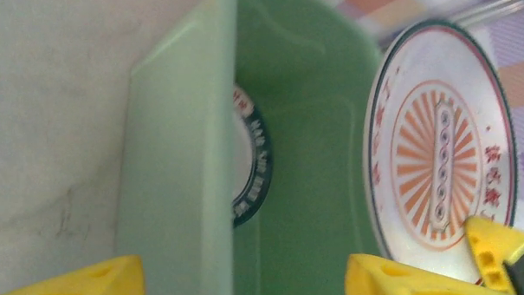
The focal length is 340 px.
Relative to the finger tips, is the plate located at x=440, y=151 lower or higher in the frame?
Higher
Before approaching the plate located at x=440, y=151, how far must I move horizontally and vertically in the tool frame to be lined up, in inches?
Right: 5.2 in / down: 1.2 in
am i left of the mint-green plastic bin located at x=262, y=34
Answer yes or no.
Yes
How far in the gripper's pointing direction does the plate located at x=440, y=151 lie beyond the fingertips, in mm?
133 mm
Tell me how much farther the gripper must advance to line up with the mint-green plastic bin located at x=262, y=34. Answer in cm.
32.9 cm
